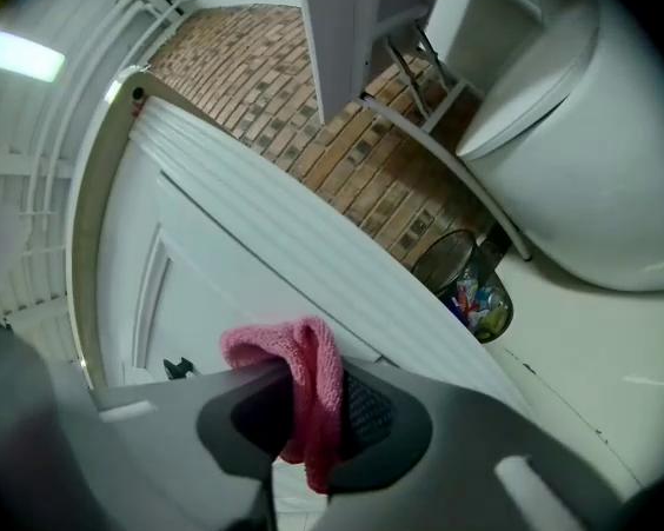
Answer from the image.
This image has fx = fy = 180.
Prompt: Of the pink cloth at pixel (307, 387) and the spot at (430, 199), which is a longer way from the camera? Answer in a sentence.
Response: Of the pink cloth at pixel (307, 387) and the spot at (430, 199), the one sitting further away is the spot at (430, 199).

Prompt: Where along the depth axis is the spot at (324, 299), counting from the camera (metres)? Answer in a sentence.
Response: From the lens, the spot at (324, 299) is about 0.108 metres away.

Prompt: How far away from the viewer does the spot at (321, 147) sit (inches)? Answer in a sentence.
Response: Along the camera's viewing axis, the spot at (321, 147) is 20.5 inches out.

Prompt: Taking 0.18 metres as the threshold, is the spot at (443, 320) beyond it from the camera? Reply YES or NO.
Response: NO.

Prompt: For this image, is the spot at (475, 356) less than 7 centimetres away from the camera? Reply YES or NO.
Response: NO.

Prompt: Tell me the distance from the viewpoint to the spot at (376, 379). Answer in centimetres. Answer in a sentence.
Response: Seen from the camera, the spot at (376, 379) lies at a depth of 7.3 centimetres.

